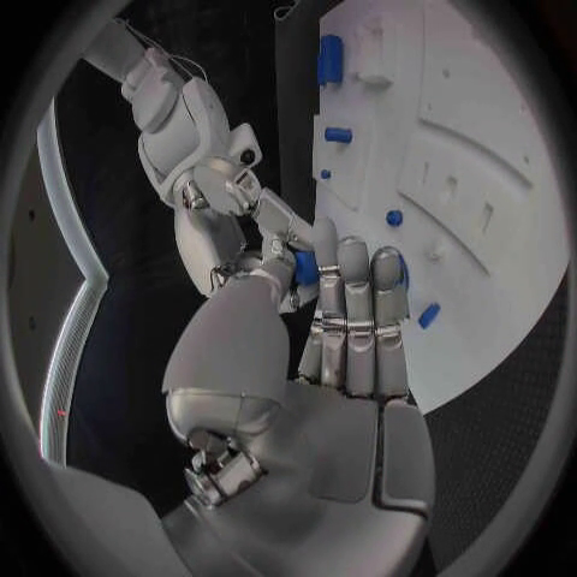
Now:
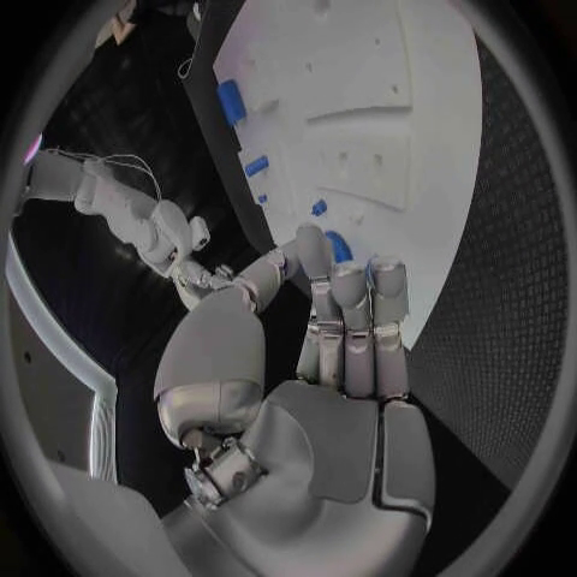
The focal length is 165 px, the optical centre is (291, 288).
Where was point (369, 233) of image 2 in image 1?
[440, 276]
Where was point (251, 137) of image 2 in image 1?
[340, 105]
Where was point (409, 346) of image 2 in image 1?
[423, 409]
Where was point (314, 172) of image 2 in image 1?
[406, 178]
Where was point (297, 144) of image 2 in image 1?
[396, 139]
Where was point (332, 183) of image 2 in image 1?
[424, 201]
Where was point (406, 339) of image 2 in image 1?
[424, 401]
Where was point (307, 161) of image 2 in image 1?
[401, 162]
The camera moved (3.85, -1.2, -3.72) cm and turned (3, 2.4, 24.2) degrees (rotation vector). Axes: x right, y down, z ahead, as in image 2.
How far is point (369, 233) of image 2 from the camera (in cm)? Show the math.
In image 1: (440, 276)
Lens distortion: too large to triangulate
Estimated depth ≈ 16.4 cm
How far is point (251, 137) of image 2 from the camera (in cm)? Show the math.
In image 1: (340, 105)
Lens distortion: too large to triangulate
Estimated depth ≈ 24.2 cm
